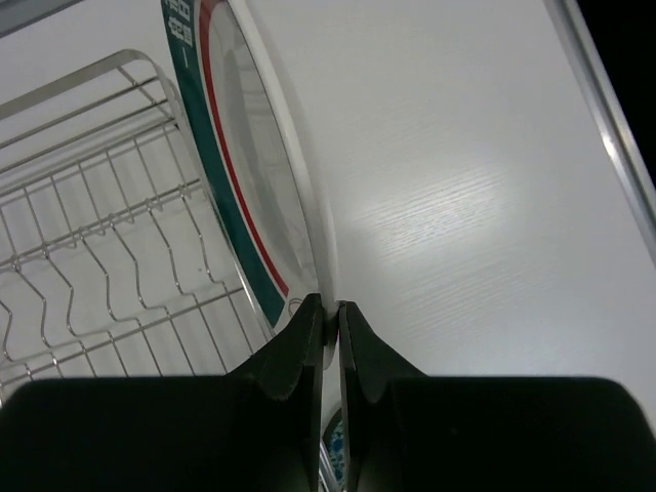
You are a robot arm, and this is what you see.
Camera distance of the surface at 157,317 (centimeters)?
~39.9 cm

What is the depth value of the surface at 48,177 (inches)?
~15.9 in

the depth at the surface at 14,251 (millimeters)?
~403 mm

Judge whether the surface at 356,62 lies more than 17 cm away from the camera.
Yes

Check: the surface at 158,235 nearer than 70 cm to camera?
Yes

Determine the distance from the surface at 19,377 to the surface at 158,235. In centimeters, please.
~20.3 cm

